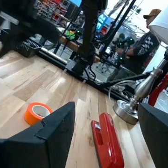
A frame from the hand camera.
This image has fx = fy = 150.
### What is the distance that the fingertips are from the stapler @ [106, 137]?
about 29.5 cm

